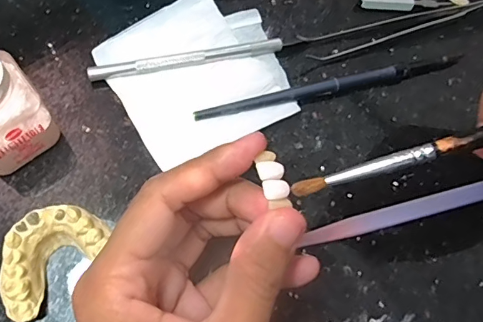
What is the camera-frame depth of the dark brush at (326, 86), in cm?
25.8
